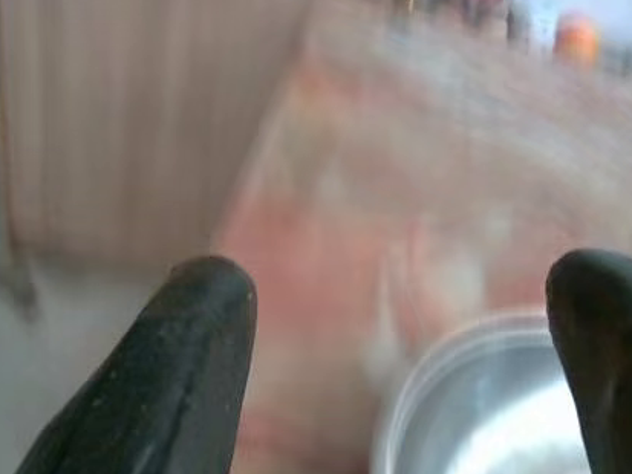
The z-distance from the camera to the spot at pixel <407, 301> is 265 millimetres.
Measured from the camera, the closer of the spot at pixel <294, 259> and the spot at pixel <153, 381> is the spot at pixel <153, 381>.
distance from the spot at pixel <407, 301> to the spot at pixel <153, 381> is roughly 208 millimetres
Of the pair the spot at pixel <475, 349> and the spot at pixel <326, 326>, the one farther out is the spot at pixel <326, 326>.
From the viewpoint of this photo, the spot at pixel <398, 257> is 294 millimetres away.
In this image, the depth of the spot at pixel <488, 375> is roughly 196 millimetres.
distance from the spot at pixel <488, 375> to the spot at pixel <398, 257> is roughly 105 millimetres
